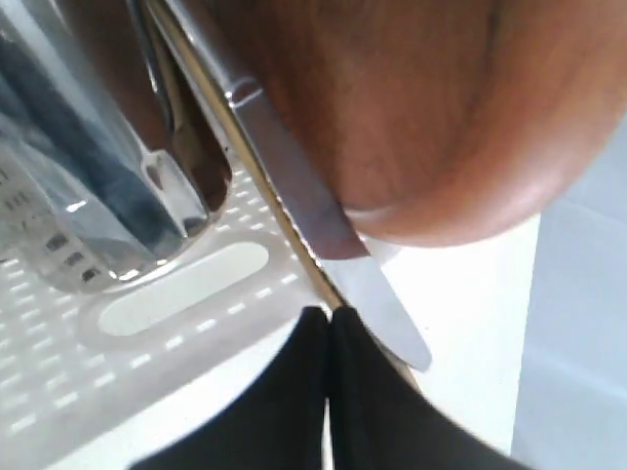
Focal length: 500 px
camera proximity point (216,294) vs point (147,135)	point (147,135)
distance point (167,172) to point (245,140) (cm)	2.3
measured depth of point (308,436) (cm)	6.6
viewer distance to point (382,87) (cm)	12.1
d(point (308,436), point (216,294)) (cm)	9.8
